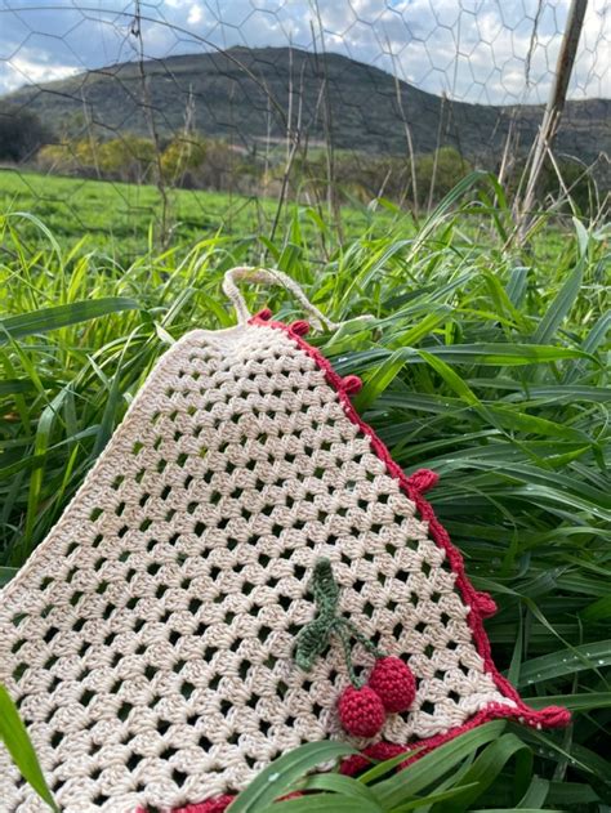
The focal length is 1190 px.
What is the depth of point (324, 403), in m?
0.546
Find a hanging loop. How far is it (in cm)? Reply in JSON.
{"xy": [268, 280], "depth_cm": 66.8}
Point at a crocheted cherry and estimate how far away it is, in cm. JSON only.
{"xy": [393, 683], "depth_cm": 46.4}
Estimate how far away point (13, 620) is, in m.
0.490
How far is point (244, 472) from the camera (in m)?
0.524
